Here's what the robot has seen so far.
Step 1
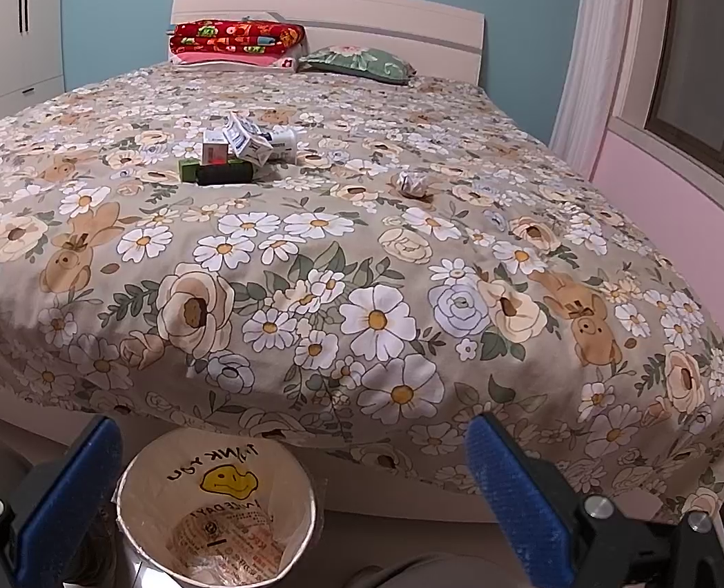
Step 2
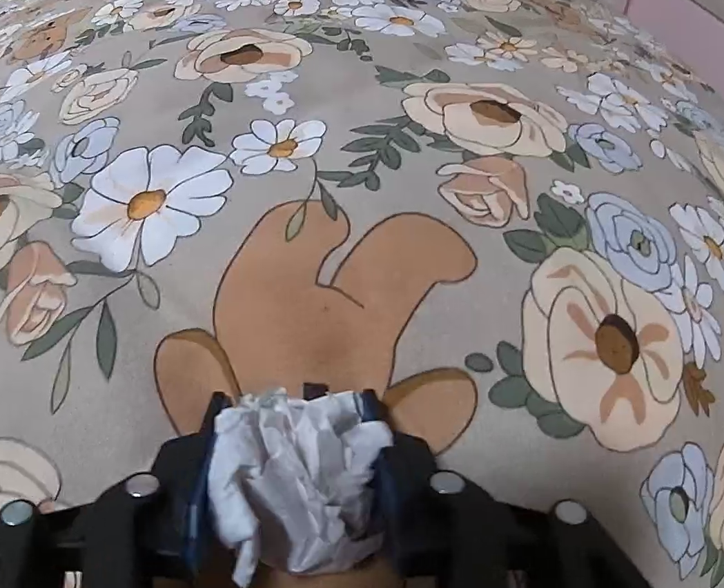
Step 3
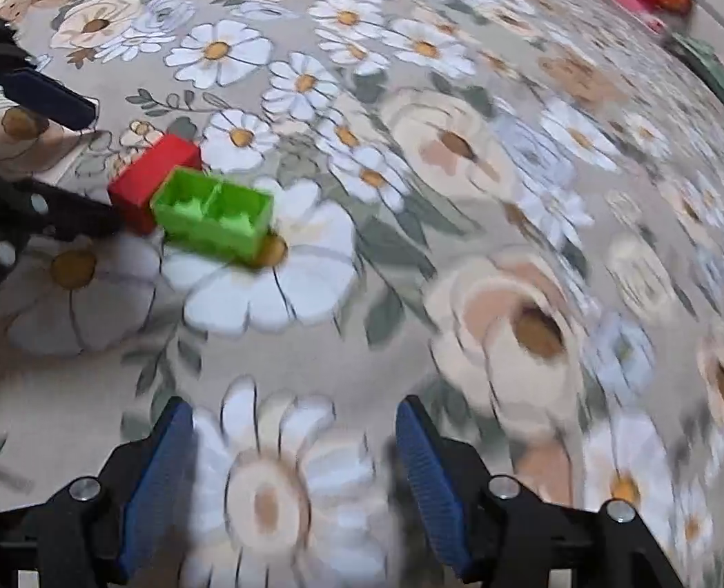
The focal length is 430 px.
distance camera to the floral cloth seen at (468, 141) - 23 cm
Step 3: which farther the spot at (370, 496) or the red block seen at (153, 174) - the red block seen at (153, 174)
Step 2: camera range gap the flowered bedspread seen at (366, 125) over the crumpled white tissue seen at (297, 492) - 12 cm
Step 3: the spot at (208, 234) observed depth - 15 cm
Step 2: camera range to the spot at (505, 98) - 23 cm
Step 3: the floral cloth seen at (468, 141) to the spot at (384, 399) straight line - 16 cm
